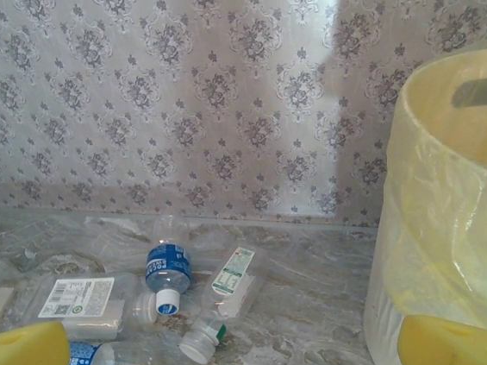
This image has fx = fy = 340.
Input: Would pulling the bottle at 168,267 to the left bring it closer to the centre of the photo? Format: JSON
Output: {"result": "no"}
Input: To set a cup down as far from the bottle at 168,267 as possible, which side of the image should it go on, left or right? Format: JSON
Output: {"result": "right"}
